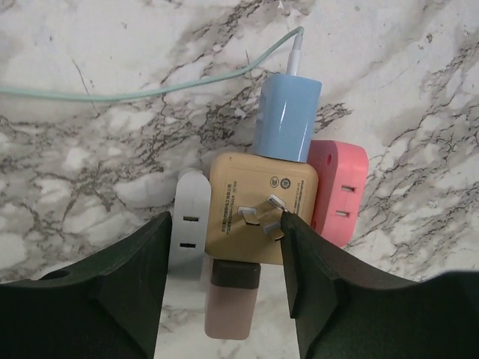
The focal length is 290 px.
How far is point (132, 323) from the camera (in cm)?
8.9
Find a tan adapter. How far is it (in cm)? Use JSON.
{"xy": [253, 186], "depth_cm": 14.9}
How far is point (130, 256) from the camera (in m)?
0.090
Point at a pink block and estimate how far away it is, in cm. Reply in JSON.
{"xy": [340, 162], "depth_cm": 14.3}
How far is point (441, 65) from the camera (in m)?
0.257
